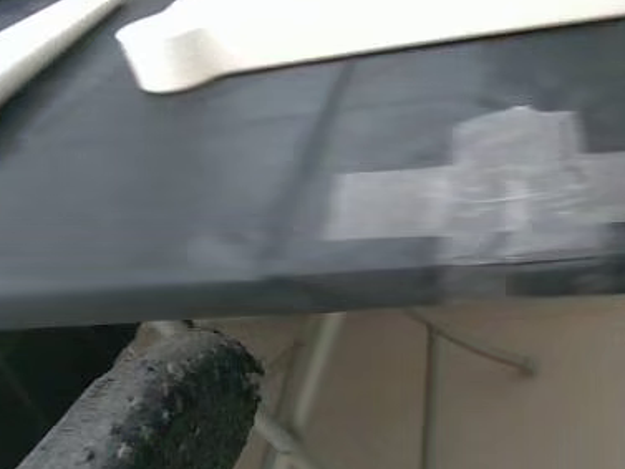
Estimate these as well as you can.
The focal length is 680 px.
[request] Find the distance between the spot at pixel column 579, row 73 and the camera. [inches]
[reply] Depth: 12.8 inches.
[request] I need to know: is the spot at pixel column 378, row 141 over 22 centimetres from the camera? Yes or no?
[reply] Yes.
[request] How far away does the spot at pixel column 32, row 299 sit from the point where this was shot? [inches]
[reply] It's about 10.7 inches away.
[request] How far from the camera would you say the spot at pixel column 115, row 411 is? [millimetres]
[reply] It's 73 millimetres away.
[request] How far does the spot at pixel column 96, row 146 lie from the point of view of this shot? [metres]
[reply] Around 0.371 metres.
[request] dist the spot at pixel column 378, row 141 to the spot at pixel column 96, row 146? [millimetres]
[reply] Roughly 155 millimetres in a straight line.
